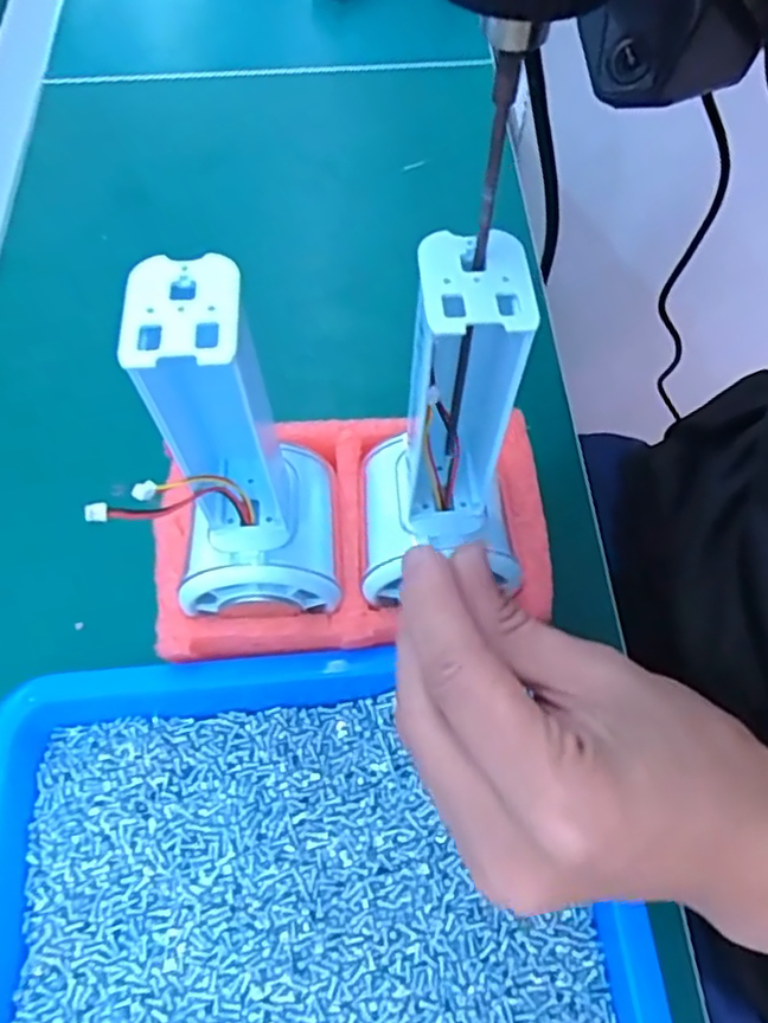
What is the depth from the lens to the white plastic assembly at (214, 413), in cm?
22.2
